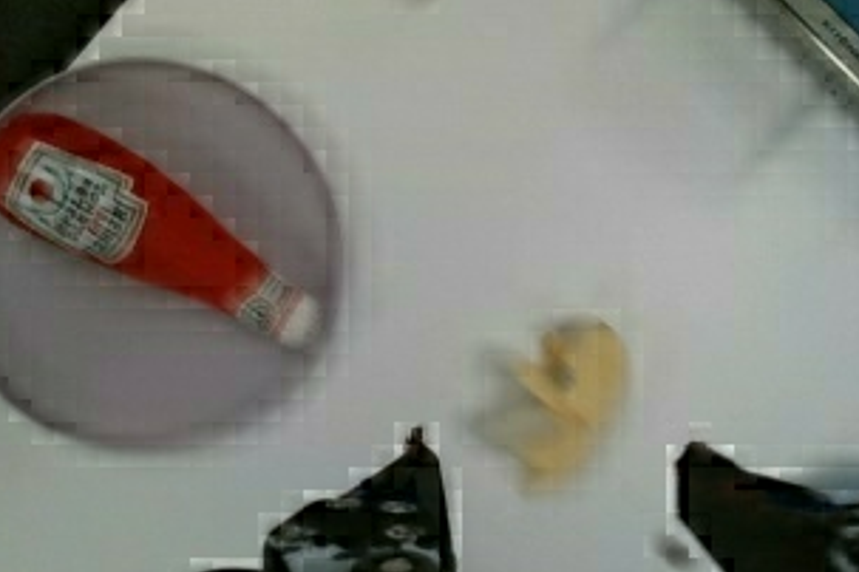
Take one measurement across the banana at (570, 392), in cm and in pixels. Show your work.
True size ≈ 9.7 cm
Edge pixels: (513, 450), (619, 344)
Apparent size = sqrt((619 - 513)^2 + (450 - 344)^2) = 150 px
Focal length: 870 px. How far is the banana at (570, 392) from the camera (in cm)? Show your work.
Depth = focal length * true size / apparent size = 870 * 9.7 / 150 = 56.3 cm
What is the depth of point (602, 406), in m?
0.57
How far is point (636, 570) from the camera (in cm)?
56.5
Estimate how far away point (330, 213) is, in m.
0.56
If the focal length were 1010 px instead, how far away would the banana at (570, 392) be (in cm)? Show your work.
Depth = focal length * true size / apparent size = 1010 * 9.7 / 150 = 65.3 cm
